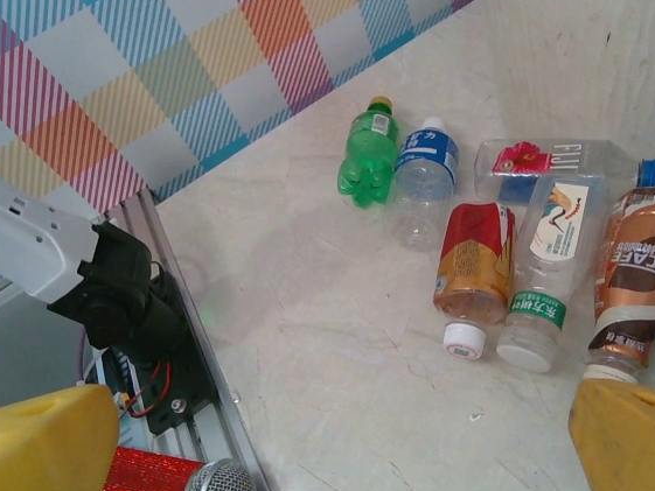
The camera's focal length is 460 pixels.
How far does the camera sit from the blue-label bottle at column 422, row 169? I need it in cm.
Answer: 45.9 cm
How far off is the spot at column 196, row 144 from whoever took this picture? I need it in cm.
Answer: 72.9 cm
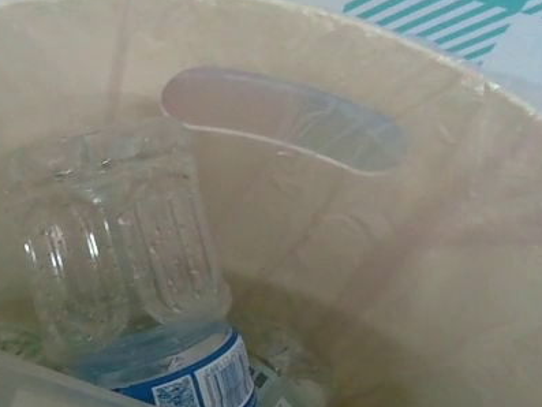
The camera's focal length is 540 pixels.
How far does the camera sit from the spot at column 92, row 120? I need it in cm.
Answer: 18.1 cm
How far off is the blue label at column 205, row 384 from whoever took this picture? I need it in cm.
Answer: 15.4 cm
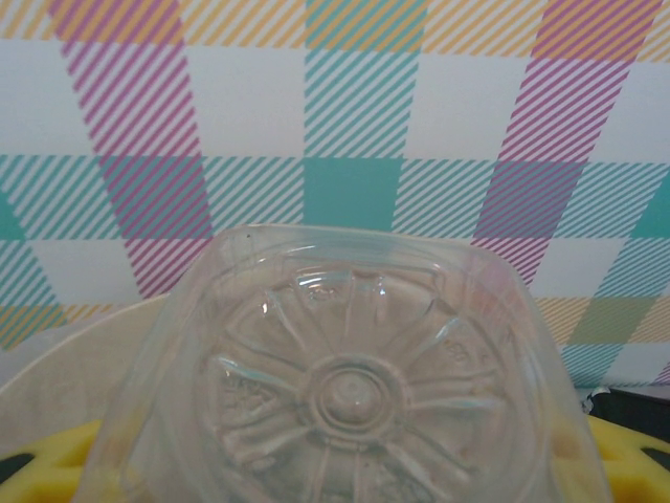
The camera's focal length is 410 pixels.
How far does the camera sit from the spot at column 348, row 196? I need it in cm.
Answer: 38.4 cm
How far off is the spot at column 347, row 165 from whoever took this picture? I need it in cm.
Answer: 36.4 cm
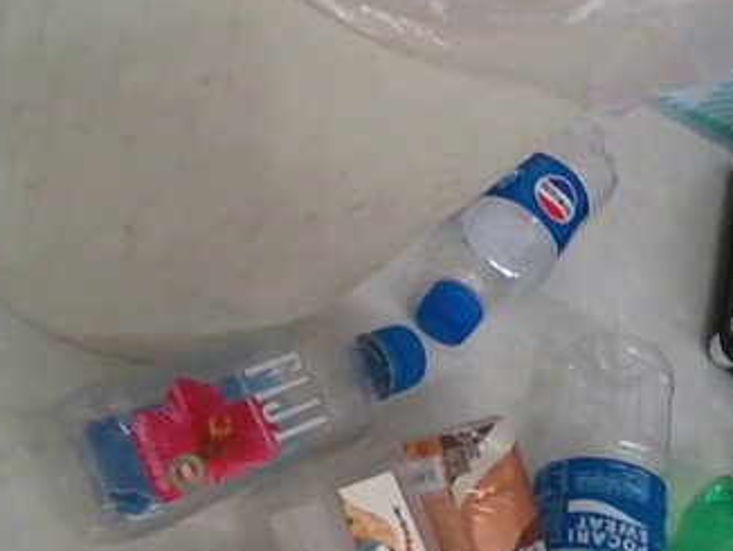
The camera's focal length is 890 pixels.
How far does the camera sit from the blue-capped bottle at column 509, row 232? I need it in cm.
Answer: 44.7 cm
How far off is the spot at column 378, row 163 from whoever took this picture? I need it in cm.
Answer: 23.9 cm
